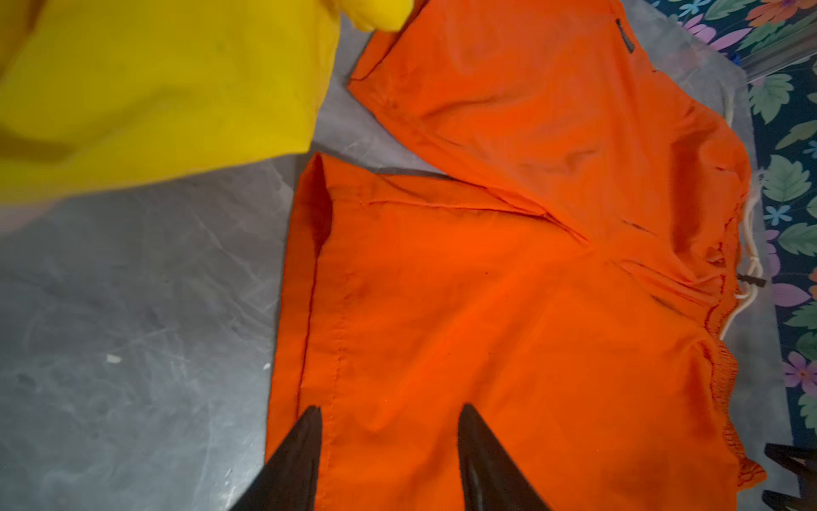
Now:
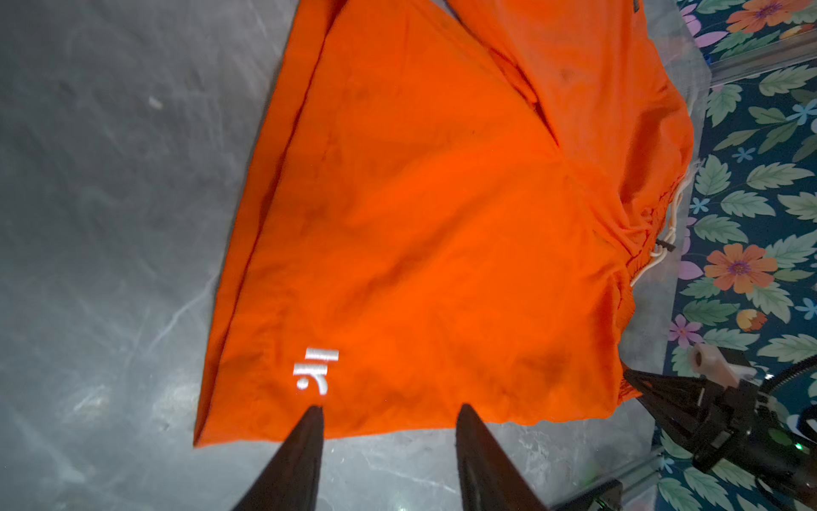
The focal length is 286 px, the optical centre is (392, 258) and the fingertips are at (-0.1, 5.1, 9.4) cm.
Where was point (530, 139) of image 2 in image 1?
[551, 247]
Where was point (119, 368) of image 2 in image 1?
out of view
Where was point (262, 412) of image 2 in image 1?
out of view
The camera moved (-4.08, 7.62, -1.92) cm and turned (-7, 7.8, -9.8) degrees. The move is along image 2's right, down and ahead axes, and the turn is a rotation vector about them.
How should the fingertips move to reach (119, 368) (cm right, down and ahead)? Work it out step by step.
Match in image 1: out of view, so can't triangulate
Depth by eye ≈ 14.1 cm
Right of the camera ≈ -13.5 cm
Down from the camera ≈ 5.1 cm
Offset = (right, down, depth) − fingertips = (-13.5, 5.1, 14.1) − (-0.1, 5.1, 9.4) = (-13.4, 0.0, 4.7) cm
Would closing now pinch that exact spot? no
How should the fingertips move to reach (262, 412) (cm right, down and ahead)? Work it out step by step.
Match in image 1: out of view, so can't triangulate
Depth by eye ≈ 17.3 cm
Right of the camera ≈ -7.8 cm
Down from the camera ≈ 8.7 cm
Offset = (right, down, depth) − fingertips = (-7.8, 8.7, 17.3) − (-0.1, 5.1, 9.4) = (-7.7, 3.6, 7.9) cm
Would closing now pinch that exact spot? no
